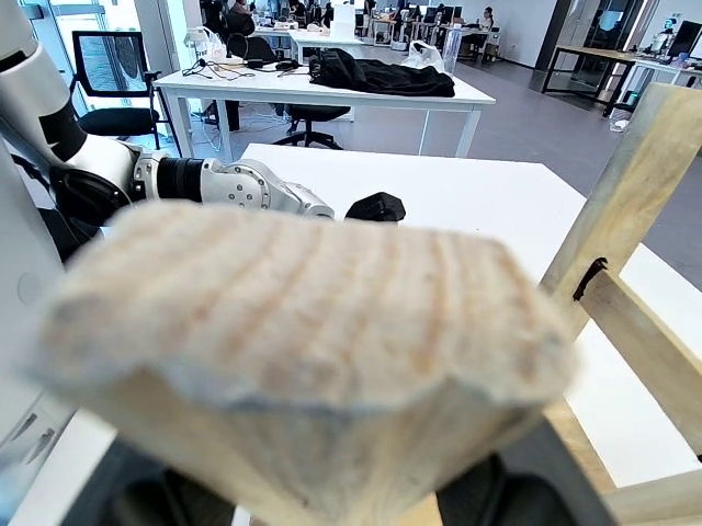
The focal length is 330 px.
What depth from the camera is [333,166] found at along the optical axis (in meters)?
0.721

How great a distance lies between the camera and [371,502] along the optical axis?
65 mm

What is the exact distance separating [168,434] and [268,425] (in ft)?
0.055

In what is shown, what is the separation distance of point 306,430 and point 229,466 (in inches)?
0.77

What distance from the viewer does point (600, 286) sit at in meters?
0.197

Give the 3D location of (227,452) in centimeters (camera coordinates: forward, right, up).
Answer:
(5.6, -2.0, -2.7)

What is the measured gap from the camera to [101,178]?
30.6 centimetres

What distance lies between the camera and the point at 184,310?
0.047m

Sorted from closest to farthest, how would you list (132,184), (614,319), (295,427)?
(295,427) < (614,319) < (132,184)

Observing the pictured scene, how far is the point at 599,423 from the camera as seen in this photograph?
27.9cm

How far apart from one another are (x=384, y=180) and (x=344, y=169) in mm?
95

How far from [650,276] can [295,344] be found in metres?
0.597

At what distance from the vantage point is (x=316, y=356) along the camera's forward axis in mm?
47

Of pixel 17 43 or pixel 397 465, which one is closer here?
pixel 397 465

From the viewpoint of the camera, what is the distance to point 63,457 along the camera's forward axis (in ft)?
0.796

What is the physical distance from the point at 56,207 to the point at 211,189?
5.69 inches

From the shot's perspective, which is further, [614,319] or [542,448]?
[614,319]

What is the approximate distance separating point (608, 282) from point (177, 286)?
0.227m

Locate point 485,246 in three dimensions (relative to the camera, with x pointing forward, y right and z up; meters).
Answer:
(0.062, 0.026, 0.009)

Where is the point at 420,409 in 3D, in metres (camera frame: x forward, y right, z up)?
(0.049, 0.011, -0.017)

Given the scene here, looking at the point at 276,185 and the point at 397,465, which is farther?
the point at 276,185

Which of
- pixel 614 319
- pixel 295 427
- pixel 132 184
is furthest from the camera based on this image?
pixel 132 184

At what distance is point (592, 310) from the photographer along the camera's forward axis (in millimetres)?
203
